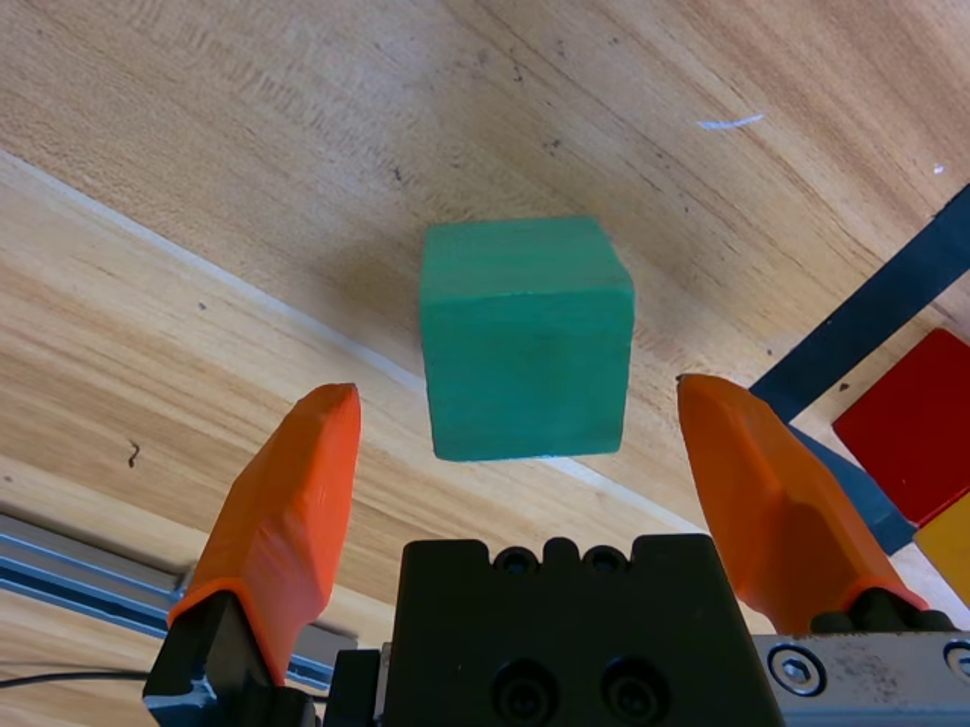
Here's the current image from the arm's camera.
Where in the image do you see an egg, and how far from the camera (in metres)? no egg visible
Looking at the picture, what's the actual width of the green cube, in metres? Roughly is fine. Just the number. 0.04
